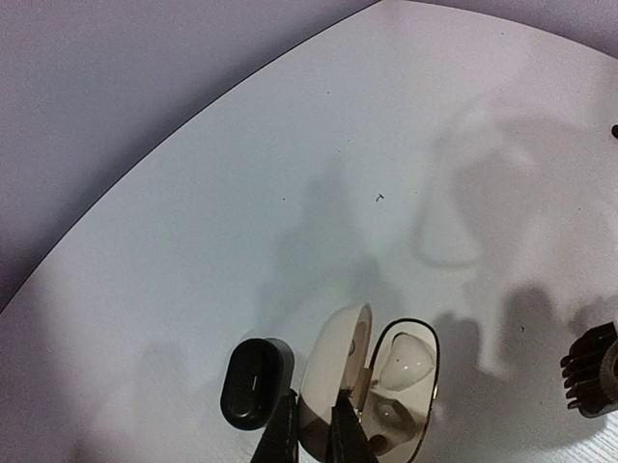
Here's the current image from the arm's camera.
which farther the open charging case located at <406, 367> or the surface at <142, 25> = The surface at <142, 25>.
estimated 3D distance, the surface at <142, 25> to the surface at <36, 360> = 472mm.
depth reading for the surface at <549, 69> = 341mm.
closer: the surface at <359, 88> or the surface at <291, 166> = The surface at <291, 166>.
the surface at <482, 46> camera range = 406mm.
the surface at <36, 360>/the surface at <361, 419> closer to camera = The surface at <361, 419>.
